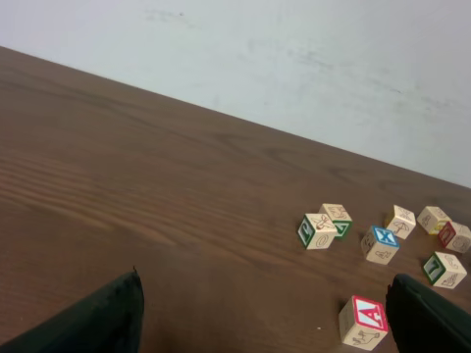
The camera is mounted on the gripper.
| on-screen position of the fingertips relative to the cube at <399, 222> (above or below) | below |
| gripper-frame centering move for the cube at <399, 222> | 7.0 inches right, 6.6 inches down |
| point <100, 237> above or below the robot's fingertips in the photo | above |
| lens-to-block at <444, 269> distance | 14.3 inches |
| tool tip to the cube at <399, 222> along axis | 11.1 inches |
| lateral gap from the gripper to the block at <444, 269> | 8.0 inches right |
